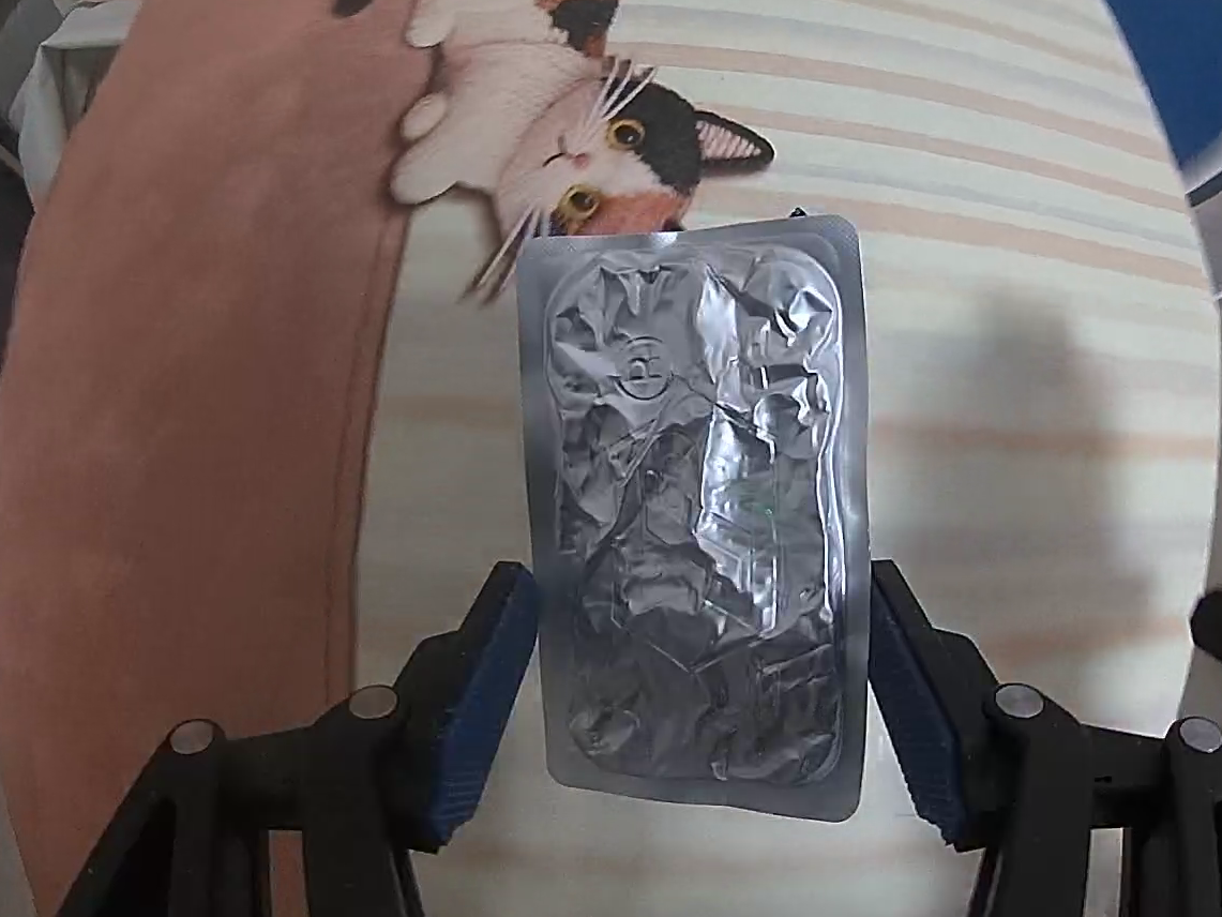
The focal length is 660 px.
Suppose a depth-based mist overlay is applied to the picture. Which of the crinkled silver foil pack at pixel [702, 499] or the printed calico cat at pixel [560, 103] would be hidden more by the mist?
the printed calico cat
Suppose a radar at the camera lens pinged once. Would the echo off the printed calico cat at pixel [560, 103] arrive before the echo off the crinkled silver foil pack at pixel [702, 499]?
no
Cropping slivers off the image's upper edge, which object is lost sooner, the crinkled silver foil pack at pixel [702, 499] or the printed calico cat at pixel [560, 103]?
the printed calico cat
